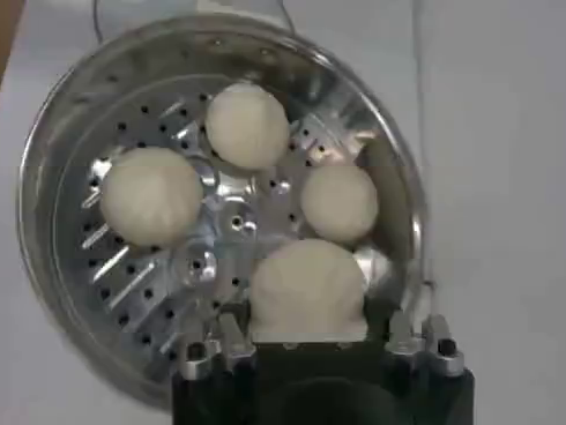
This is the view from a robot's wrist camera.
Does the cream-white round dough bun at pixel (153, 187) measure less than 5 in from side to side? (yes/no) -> yes
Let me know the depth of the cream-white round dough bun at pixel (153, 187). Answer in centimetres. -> 27.1
